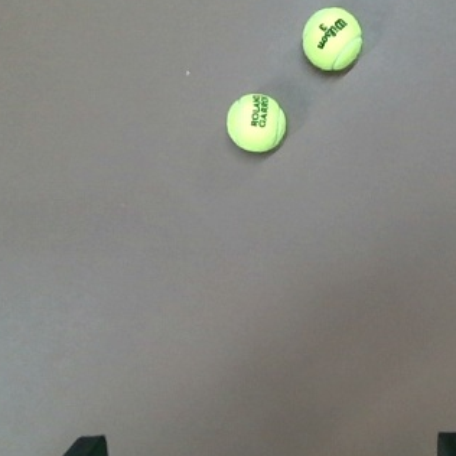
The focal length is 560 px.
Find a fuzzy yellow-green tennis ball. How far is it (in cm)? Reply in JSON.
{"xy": [256, 121], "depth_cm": 62.9}
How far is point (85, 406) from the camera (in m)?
0.76
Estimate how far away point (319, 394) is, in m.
0.75
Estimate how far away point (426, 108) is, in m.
0.68
